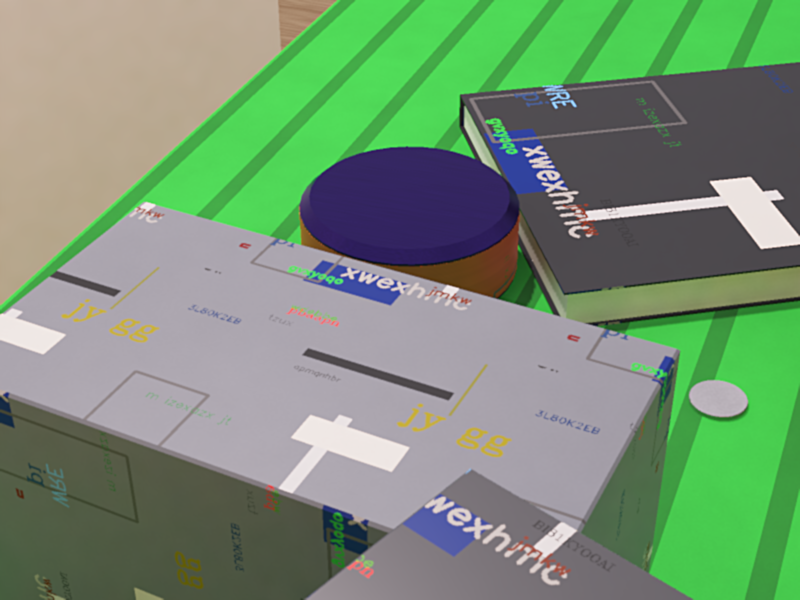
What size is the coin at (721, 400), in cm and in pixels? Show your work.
Actual span: about 2.0 cm
Opposite edges: (689, 395), (747, 405)
Apparent span = sqrt((747 - 689)^2 + (405 - 395)^2) = 59 px
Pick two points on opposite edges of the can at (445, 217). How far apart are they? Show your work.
Actual span: about 8.4 cm
Opposite edges: (312, 180), (517, 237)
Apparent span = sqrt((517 - 312)^2 + (237 - 180)^2) = 213 px
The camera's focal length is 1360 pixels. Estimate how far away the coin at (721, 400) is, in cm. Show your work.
Distance from the camera = focal length * actual span / apparent span = 1360 * 2.0 / 59 = 46.1 cm
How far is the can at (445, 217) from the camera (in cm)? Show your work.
Distance from the camera = focal length * actual span / apparent span = 1360 * 8.4 / 213 = 53.6 cm
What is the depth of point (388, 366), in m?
0.342
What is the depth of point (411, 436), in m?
0.320
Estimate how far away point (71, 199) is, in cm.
104.7
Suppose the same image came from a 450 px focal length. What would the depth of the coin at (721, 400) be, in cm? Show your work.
Distance from the camera = focal length * actual span / apparent span = 450 * 2.0 / 59 = 15.3 cm
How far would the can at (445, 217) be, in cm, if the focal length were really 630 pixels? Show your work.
Distance from the camera = focal length * actual span / apparent span = 630 * 8.4 / 213 = 24.8 cm
